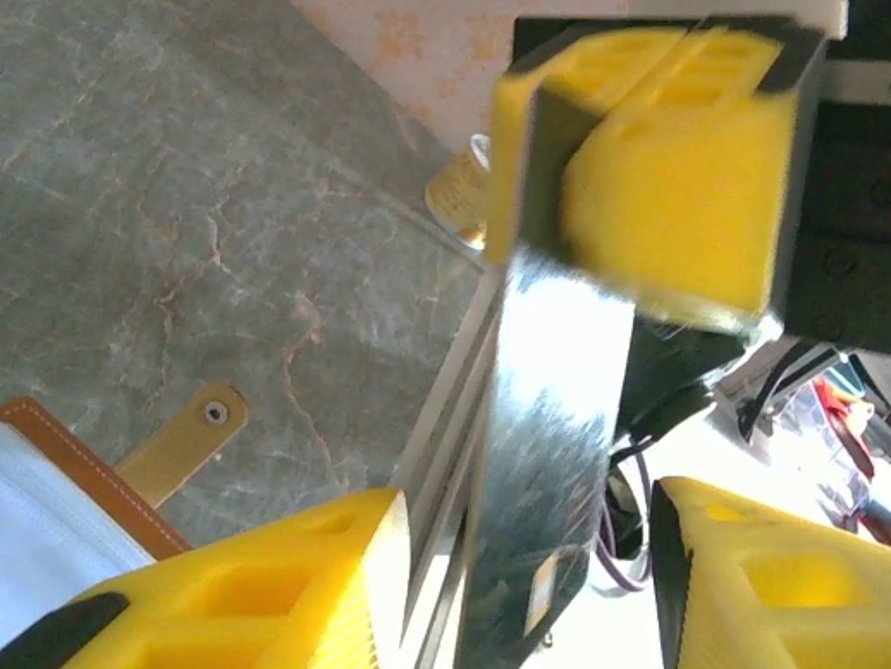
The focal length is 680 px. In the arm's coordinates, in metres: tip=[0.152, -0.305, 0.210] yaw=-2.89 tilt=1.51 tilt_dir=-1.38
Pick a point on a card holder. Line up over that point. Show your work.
Card holder: pixel (57, 487)
Going straight down, the gripper lands: below the image
Offset right in the image ≈ -0.050 m
Offset up in the image ≈ 0.094 m
Image right, in the arm's axes = (cos(yaw), sin(yaw)) = (cos(-2.89), sin(-2.89)) = (-0.969, -0.249)
Image up, in the arm's axes = (-sin(yaw), cos(yaw)) = (0.249, -0.969)
Move = offset right × image right + offset up × image up = -0.050 × (-0.969, -0.249) + 0.094 × (0.249, -0.969) = (0.072, -0.079) m
Target = tip + move = (0.152, -0.305) + (0.072, -0.079) = (0.224, -0.384) m
Length of the move = √(0.072² + (-0.079)²) = 0.107 m
Already lined up (within 0.02 m)? 0.107 ≥ 0.02, so no
